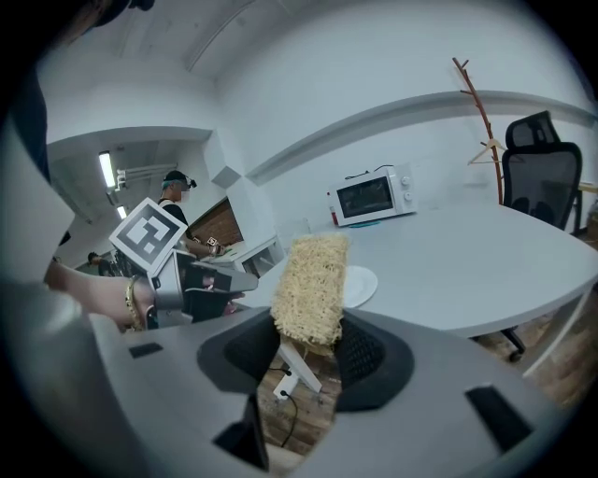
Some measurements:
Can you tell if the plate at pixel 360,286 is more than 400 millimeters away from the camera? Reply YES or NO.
NO
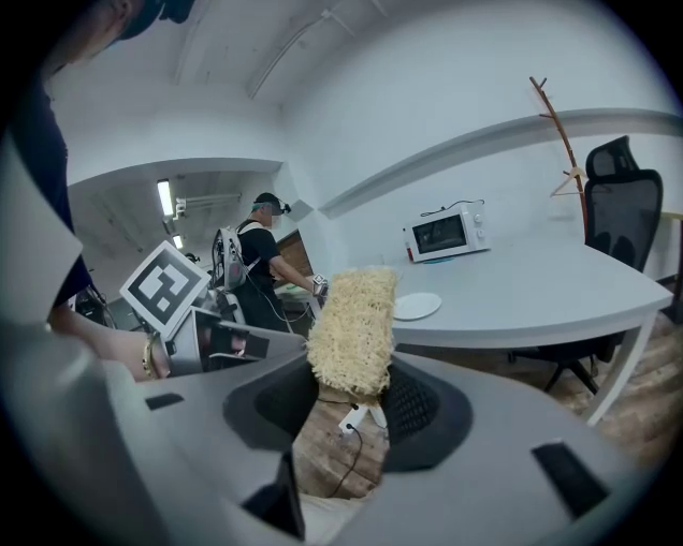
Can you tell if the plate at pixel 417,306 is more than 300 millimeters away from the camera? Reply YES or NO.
YES
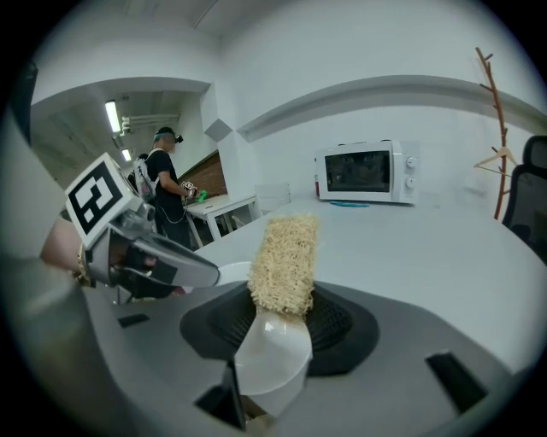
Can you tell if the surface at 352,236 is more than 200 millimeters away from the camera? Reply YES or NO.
YES
